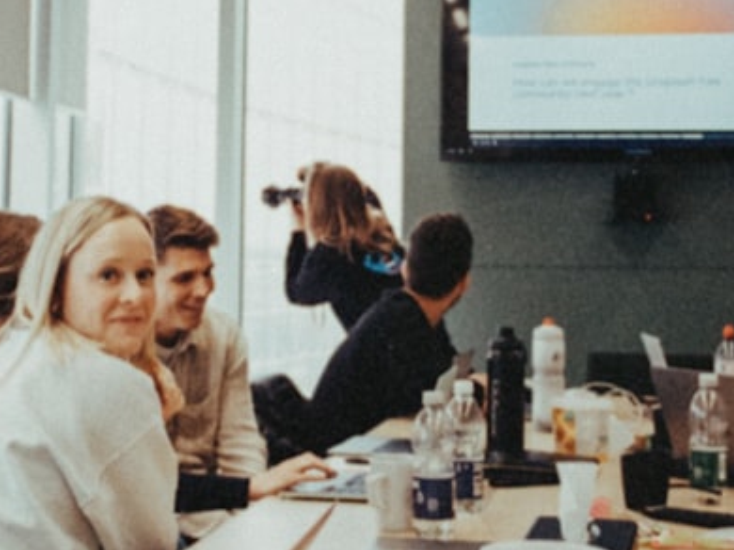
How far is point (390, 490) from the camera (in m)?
2.281
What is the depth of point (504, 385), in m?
3.131
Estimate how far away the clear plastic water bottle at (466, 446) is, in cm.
268.3
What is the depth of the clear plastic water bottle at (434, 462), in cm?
229.3
